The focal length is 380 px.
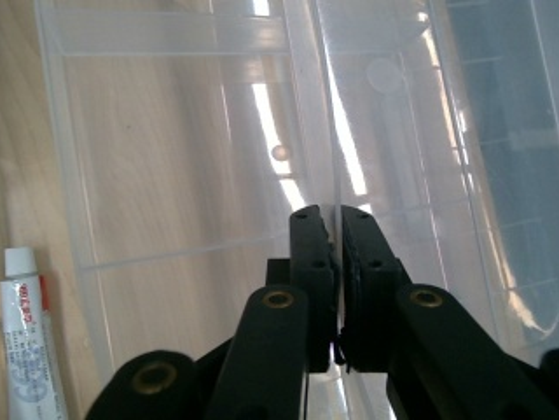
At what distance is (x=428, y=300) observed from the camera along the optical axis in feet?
0.233

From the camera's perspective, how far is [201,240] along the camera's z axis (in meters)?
0.273

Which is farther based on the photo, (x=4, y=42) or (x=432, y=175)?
(x=432, y=175)

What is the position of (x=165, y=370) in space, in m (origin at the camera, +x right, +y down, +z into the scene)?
(-0.017, 0.024, 0.057)

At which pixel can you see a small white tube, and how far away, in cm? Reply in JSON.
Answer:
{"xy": [28, 336], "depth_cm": 22.0}

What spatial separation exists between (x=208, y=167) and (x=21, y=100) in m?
0.124

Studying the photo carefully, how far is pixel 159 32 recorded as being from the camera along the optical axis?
11.04 inches

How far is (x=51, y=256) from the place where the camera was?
0.805 feet

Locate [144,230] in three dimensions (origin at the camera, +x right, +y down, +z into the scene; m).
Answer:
(-0.092, 0.014, 0.263)

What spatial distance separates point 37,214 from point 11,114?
0.066 metres

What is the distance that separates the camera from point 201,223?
275mm

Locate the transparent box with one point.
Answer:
[189,165]

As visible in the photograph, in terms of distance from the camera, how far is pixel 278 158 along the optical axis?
296 mm

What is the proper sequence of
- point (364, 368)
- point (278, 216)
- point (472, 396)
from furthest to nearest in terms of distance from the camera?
1. point (278, 216)
2. point (364, 368)
3. point (472, 396)

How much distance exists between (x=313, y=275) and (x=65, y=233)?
0.222 m

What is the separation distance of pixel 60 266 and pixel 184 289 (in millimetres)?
78

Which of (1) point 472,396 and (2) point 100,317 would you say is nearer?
(1) point 472,396

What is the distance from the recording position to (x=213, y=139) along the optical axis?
0.283 metres

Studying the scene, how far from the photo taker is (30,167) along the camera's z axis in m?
0.247
